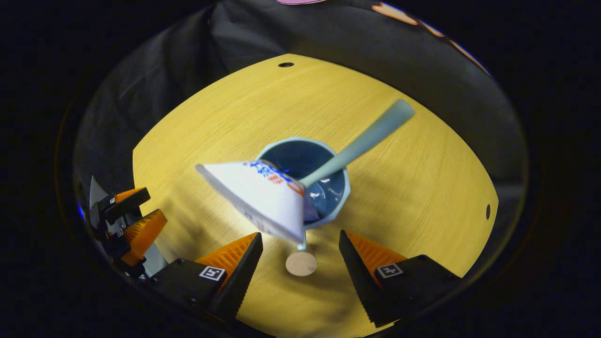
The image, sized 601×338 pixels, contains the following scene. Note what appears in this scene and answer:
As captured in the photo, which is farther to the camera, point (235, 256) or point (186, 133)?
point (186, 133)

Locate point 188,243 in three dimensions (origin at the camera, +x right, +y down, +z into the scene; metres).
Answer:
(-0.183, 0.131, 0.168)

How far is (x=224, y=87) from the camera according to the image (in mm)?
335

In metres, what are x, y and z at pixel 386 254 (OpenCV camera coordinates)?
(0.063, 0.068, 0.083)

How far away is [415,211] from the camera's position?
0.587ft

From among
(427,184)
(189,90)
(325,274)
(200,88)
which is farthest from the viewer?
(200,88)

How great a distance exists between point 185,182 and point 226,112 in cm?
18.8

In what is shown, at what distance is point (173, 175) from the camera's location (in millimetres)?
218

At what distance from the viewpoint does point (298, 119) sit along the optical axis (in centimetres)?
26.2

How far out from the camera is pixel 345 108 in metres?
0.275

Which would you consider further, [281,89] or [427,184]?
[281,89]

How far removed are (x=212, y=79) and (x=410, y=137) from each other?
104.7 cm

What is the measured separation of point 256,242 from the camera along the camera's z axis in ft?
0.386

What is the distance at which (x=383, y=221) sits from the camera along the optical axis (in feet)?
0.589

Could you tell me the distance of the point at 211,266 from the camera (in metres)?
0.068

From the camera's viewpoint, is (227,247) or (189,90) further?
(189,90)

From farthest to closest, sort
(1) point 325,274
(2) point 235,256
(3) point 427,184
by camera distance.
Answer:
(3) point 427,184, (1) point 325,274, (2) point 235,256

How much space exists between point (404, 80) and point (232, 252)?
56.5 centimetres

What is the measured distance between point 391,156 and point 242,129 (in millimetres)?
271

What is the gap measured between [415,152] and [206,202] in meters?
0.380

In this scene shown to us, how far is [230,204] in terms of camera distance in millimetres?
199

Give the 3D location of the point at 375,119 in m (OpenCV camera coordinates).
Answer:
(0.151, -0.125, 0.262)

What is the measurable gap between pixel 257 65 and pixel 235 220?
57.3cm
